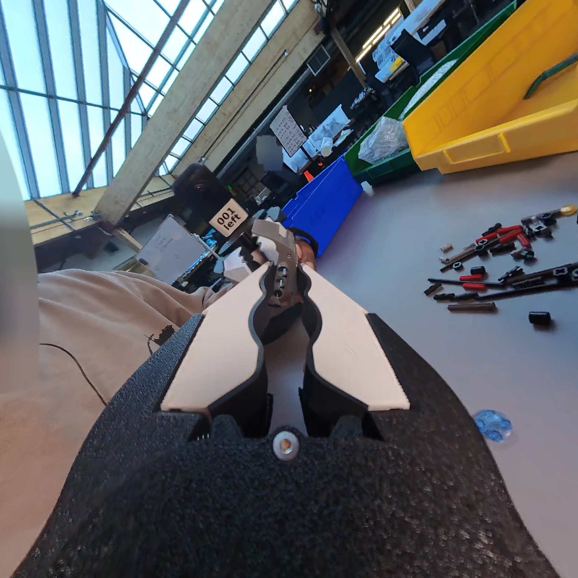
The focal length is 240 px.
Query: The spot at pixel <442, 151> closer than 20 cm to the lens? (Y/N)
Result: N
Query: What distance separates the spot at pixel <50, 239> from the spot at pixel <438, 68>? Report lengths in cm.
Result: The distance is about 578.6 cm.
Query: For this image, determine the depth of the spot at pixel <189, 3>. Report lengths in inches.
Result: About 179.3 in from the camera.
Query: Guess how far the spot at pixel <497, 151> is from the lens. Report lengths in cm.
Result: That's 26.2 cm.
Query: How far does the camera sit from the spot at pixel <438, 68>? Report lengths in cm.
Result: About 55.5 cm.
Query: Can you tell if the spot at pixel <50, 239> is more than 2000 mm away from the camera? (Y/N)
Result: Y
